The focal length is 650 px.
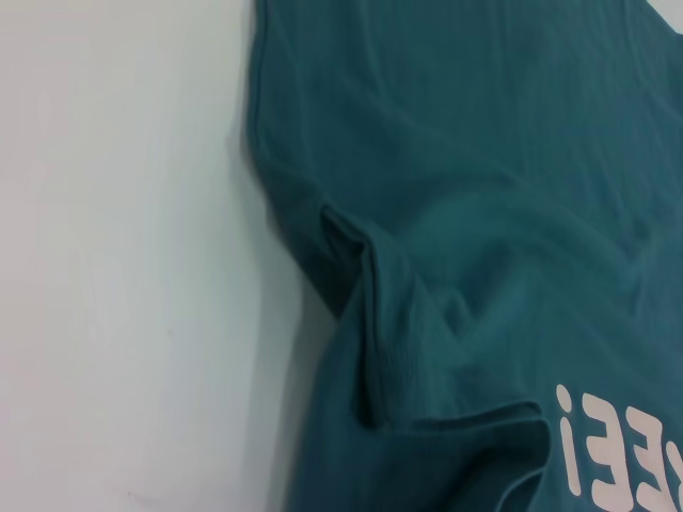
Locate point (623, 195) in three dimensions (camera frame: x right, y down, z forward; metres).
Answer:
(0.192, -0.043, 0.436)

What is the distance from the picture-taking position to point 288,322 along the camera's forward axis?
22.5 centimetres

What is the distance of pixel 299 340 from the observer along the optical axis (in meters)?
0.225

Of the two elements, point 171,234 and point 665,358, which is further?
point 665,358

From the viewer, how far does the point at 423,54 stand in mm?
341

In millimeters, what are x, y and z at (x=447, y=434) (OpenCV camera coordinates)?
(41, 64, 238)

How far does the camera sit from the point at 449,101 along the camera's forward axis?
1.118 ft

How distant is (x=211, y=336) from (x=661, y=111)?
480 mm

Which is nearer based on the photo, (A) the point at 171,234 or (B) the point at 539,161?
(A) the point at 171,234

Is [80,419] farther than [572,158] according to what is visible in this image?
No

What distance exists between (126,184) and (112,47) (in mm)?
51

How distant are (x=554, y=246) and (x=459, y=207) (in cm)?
8.1

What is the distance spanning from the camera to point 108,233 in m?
0.195

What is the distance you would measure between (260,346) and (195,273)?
0.032 metres

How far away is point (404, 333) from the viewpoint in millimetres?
221

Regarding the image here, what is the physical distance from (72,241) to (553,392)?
0.733ft

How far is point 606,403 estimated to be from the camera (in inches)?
13.01

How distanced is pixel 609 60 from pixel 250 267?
1.342 ft

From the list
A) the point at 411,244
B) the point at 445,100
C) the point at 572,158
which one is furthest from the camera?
the point at 572,158

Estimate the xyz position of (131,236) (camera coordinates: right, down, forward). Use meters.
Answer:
(-0.062, -0.007, 0.199)

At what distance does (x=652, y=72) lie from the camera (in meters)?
0.563

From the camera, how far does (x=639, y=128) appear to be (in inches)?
19.70

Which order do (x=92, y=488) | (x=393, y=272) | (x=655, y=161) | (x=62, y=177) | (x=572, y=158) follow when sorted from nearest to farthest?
(x=92, y=488) → (x=62, y=177) → (x=393, y=272) → (x=572, y=158) → (x=655, y=161)
